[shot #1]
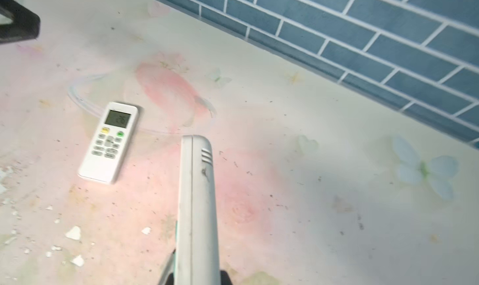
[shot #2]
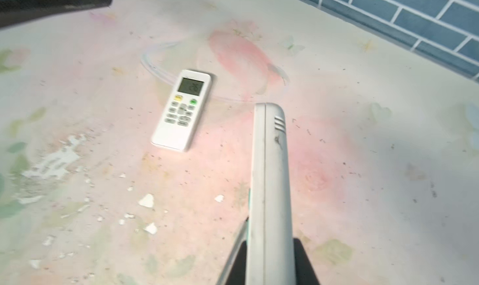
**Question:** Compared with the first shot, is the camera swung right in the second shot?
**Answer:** No

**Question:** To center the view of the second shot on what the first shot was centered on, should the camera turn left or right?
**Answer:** Right

